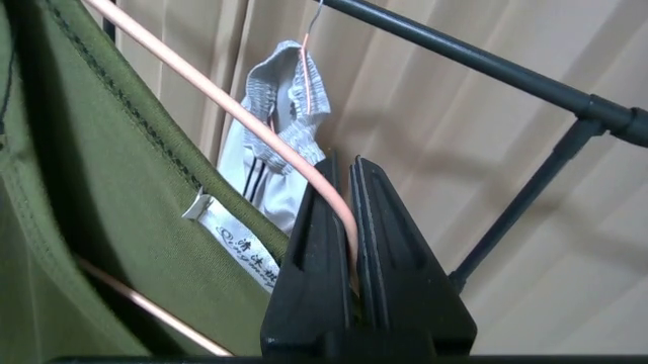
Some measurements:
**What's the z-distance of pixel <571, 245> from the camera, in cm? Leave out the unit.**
64.1

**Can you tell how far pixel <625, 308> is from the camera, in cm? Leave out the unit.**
67.6

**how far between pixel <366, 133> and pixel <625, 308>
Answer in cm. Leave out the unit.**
64.6

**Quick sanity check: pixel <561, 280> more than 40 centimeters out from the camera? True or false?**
True

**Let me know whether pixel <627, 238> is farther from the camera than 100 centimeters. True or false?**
False

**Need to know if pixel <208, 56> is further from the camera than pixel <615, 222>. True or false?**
True

